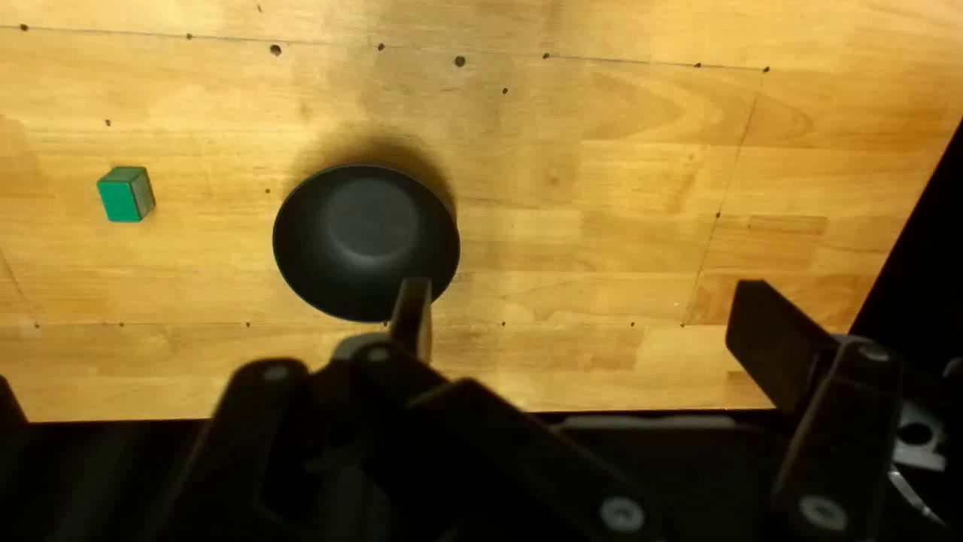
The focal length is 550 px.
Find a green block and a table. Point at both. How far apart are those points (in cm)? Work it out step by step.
Green block: pixel (125, 194), depth ≈ 46.0 cm
Table: pixel (572, 196), depth ≈ 52.1 cm
Offset in the image plane ≈ 38.2 cm
Depth offset = 52.1 − 46.0 = 6.1 cm
Total distance = √(offset in the image plane² + depth offset²) = √(38.2² + 6.1²) = 38.7 cm
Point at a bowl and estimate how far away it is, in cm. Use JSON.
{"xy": [360, 240], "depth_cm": 51.7}
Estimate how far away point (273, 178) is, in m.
0.49
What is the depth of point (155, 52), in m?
0.43
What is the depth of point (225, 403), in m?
0.10
